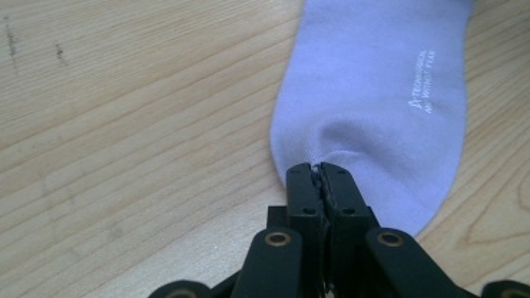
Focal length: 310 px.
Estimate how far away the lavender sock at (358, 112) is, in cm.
13.7
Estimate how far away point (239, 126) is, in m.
0.137
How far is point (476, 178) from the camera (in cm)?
12.7
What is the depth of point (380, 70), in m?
0.145
